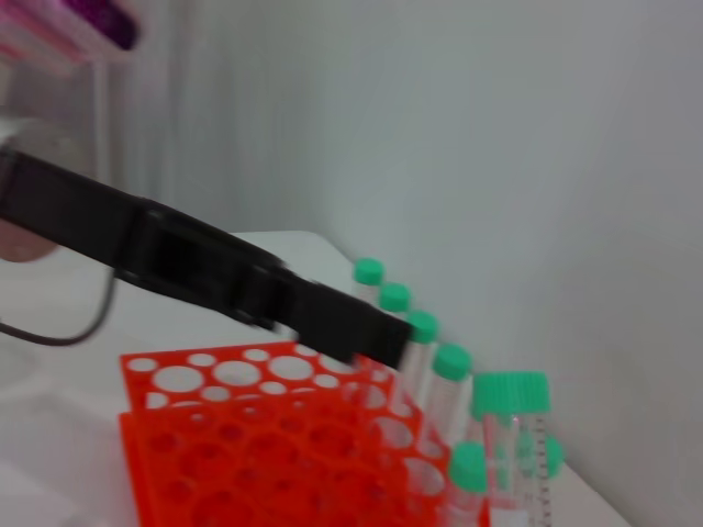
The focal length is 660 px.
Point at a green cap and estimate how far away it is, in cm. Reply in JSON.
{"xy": [467, 466], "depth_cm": 28.4}
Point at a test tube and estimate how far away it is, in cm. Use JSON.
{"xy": [453, 361], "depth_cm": 35.6}
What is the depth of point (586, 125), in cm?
44.7
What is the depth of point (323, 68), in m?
0.728
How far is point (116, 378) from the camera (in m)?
0.482
